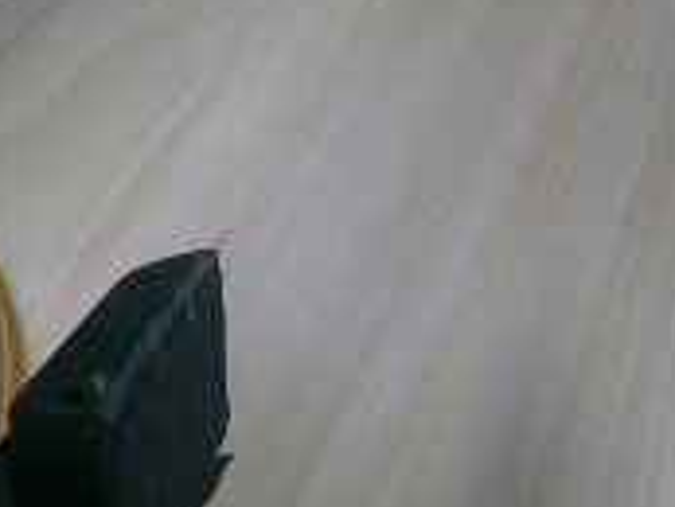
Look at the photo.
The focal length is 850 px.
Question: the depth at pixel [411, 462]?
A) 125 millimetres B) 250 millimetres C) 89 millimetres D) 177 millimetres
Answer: D

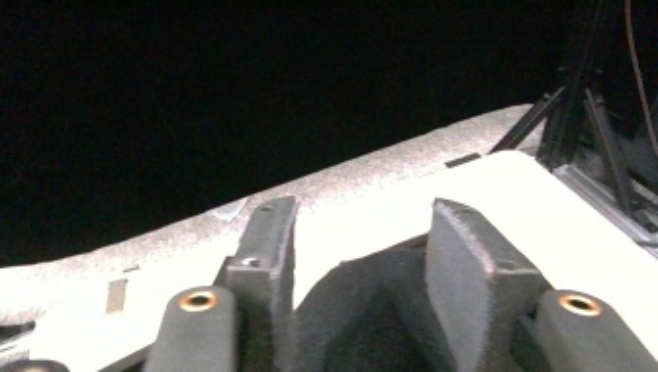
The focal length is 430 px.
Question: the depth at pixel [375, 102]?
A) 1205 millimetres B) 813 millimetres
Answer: A

